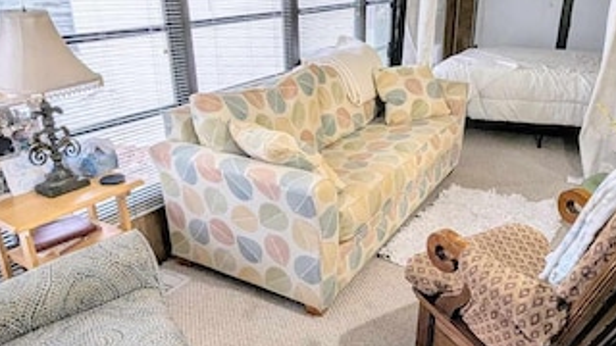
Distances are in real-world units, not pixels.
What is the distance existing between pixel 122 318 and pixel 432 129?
222cm

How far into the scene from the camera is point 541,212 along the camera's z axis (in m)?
2.98

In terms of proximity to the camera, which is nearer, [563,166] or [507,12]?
[563,166]

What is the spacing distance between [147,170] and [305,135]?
0.87 meters

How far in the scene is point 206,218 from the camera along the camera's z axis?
7.62ft

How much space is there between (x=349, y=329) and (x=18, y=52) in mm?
1595

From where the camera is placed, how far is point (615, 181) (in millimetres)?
1030

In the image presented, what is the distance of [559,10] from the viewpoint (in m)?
5.76

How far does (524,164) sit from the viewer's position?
12.3ft

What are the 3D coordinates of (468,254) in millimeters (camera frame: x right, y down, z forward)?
(498, 254, 1504)

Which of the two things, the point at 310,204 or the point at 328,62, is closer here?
the point at 310,204

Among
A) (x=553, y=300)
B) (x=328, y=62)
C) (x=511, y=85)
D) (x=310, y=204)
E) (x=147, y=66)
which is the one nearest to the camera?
(x=553, y=300)

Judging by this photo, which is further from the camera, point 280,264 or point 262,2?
point 262,2

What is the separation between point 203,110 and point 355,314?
3.76 feet

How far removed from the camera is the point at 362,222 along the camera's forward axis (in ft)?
7.46

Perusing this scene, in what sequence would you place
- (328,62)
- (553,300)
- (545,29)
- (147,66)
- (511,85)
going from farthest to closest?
(545,29) → (511,85) → (328,62) → (147,66) → (553,300)

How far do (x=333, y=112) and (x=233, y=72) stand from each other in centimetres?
71

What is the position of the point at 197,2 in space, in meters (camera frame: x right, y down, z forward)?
(-0.61, -0.95, 2.82)

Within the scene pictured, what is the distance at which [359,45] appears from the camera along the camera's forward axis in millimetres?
3527

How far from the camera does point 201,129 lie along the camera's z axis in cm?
227

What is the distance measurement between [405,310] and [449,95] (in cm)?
175

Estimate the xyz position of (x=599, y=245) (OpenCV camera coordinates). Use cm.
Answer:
(64, 16, 106)

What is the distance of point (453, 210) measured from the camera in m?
3.02
